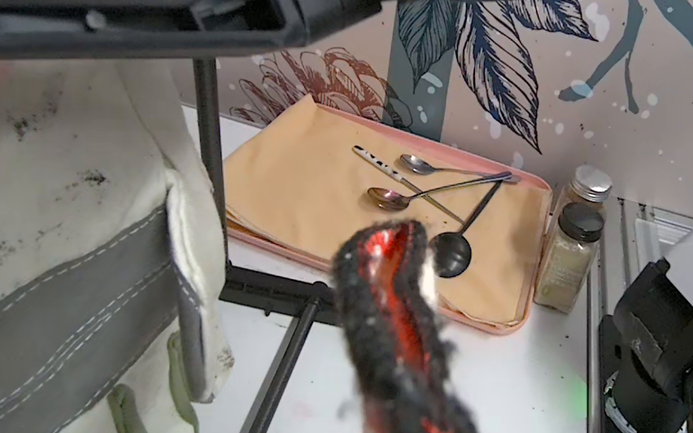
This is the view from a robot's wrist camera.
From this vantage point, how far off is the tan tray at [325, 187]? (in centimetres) That's 67.2 centimetres.
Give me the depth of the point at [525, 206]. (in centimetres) Roughly 66.7 centimetres.
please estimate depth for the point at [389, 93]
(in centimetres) Its depth is about 75.3 centimetres.
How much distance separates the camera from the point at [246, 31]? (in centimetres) Close to 9.8 centimetres.
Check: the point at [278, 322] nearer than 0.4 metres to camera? No.
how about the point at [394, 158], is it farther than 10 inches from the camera Yes.
